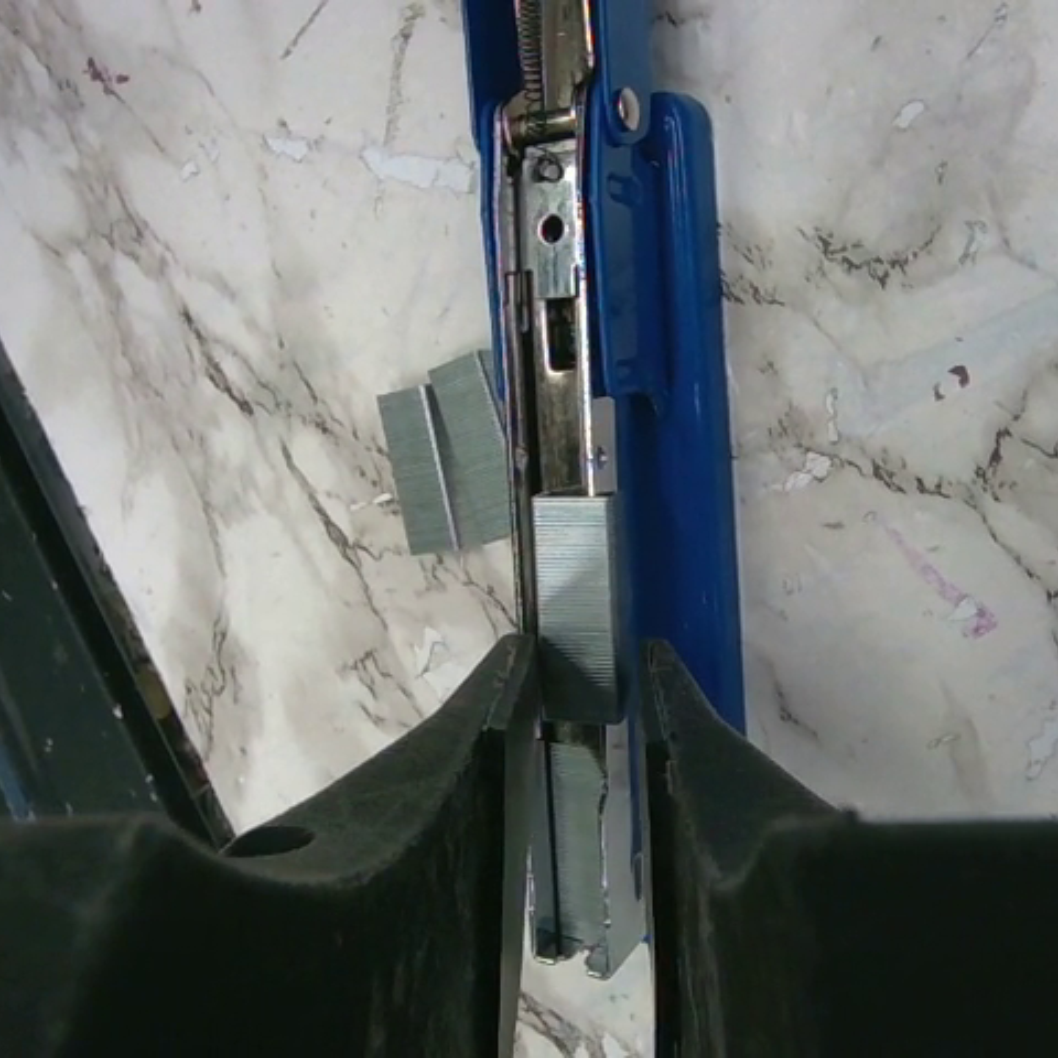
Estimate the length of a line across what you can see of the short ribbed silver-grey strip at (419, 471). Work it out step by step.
True size ≈ 3.2 cm
Opposite edges: (403, 391), (435, 551)
Size in the image = √((435 - 403)² + (551 - 391)²) = 163 px
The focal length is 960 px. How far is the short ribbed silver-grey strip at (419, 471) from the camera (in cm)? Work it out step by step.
Depth = focal length × true size / size in the image = 960 × 3.2 / 163 = 18.8 cm
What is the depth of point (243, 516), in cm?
22.3
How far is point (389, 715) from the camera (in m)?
0.21
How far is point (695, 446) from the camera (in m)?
0.16
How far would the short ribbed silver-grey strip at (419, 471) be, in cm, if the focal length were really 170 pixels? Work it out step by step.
Depth = focal length × true size / size in the image = 170 × 3.2 / 163 = 3.3 cm
